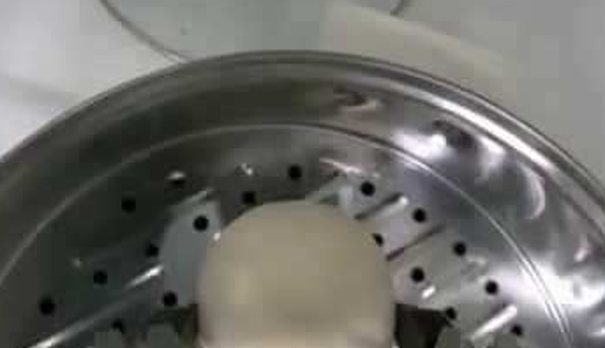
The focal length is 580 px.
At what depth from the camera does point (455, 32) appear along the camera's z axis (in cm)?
46.5

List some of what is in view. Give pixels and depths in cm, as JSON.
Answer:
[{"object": "baozi", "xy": [290, 285], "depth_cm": 21.7}]

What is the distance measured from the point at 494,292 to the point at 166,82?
0.178m

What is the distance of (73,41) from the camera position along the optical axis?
413mm

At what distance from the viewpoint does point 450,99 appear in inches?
8.75

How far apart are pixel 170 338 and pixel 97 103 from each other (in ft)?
0.262

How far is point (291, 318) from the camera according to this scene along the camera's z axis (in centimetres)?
21.3

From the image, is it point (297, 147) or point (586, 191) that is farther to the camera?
point (297, 147)

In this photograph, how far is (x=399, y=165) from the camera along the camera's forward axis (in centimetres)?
27.1

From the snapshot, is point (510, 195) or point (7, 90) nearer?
point (510, 195)

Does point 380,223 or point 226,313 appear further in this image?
point 380,223

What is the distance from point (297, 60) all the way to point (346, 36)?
0.803 ft

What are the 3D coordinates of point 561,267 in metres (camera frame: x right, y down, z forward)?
(0.109, 0.040, 0.250)

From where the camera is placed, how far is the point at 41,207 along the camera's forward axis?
22.3 centimetres

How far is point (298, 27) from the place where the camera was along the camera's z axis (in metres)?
0.440

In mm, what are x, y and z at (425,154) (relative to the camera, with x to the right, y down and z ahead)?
(55, -9, 262)

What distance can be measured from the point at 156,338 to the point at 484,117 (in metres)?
0.141

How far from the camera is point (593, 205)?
21.5 centimetres
